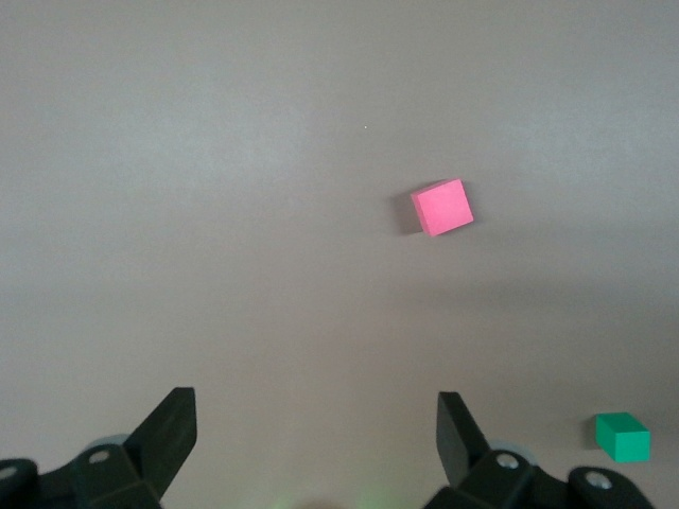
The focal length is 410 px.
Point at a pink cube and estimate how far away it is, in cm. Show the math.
Location: (441, 206)
Edges: (418, 215), (466, 199)
Span in pixels = √((466 − 418)² + (215 − 199)²) = 51 px
Actual span ≈ 6.5 cm
Depth = focal length × actual span ÷ span in pixels = 410 × 6.5 ÷ 51 = 52.3 cm
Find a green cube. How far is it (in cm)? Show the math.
Location: (623, 437)
Edges: (623, 413), (623, 461)
Span in pixels = 461 − 413 = 48 px
Actual span ≈ 7.2 cm
Depth = focal length × actual span ÷ span in pixels = 410 × 7.2 ÷ 48 = 61.5 cm
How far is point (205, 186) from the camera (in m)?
0.601
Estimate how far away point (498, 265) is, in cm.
61.0
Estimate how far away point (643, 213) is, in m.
0.589
